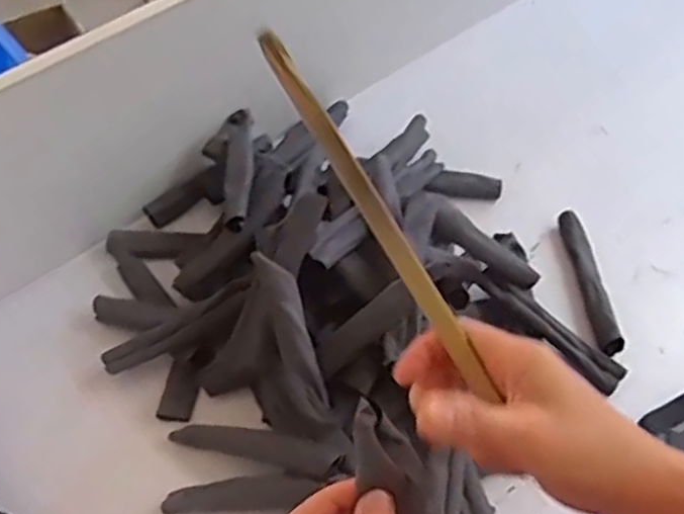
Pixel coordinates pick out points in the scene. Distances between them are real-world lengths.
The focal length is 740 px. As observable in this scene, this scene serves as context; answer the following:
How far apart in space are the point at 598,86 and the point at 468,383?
0.783 metres

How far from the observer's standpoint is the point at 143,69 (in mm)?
915

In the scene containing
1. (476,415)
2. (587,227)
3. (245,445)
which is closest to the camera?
(476,415)

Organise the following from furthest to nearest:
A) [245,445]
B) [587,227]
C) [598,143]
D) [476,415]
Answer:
1. [598,143]
2. [587,227]
3. [245,445]
4. [476,415]

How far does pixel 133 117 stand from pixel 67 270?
20.4cm

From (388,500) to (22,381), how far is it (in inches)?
23.37

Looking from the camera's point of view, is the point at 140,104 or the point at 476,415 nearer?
the point at 476,415

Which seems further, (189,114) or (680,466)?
(189,114)

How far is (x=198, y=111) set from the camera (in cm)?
94.8

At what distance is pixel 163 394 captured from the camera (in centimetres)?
78.4

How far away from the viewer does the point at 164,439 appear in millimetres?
756

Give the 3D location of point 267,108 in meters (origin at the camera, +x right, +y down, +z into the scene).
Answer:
(-0.096, -0.189, 0.982)

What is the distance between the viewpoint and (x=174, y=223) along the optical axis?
3.062 ft

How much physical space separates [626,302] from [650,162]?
0.235 meters

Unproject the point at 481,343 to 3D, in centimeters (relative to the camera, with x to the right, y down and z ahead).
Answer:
(7.4, 4.6, 38.9)

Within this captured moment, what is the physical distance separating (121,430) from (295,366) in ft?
0.694

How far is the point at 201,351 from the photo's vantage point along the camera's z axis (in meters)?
0.807

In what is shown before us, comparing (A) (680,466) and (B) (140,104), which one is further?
(B) (140,104)

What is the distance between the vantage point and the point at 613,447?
1.151 feet

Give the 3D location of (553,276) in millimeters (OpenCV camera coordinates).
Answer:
(249, 24, 871)

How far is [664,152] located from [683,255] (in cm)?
16.8

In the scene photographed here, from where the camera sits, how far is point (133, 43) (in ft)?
2.959

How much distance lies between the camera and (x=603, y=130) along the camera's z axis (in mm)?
1013
